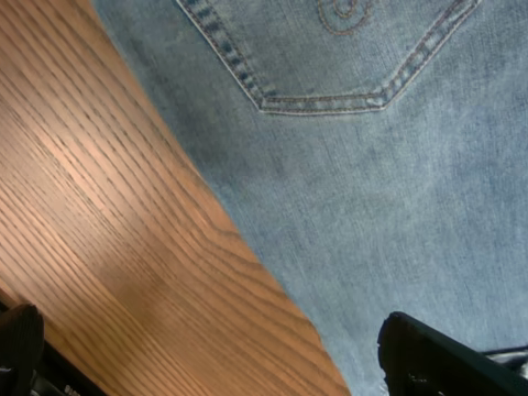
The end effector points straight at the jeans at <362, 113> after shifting 3.3 inches right and 1.1 inches up.
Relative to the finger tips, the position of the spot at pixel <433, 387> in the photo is lower.
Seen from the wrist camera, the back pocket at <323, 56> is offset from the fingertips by 2.3 inches right.
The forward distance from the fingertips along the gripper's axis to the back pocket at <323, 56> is 5.1 inches.
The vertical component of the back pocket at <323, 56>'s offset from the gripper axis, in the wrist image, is 2.2 inches up.
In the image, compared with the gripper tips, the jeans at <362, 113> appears higher.
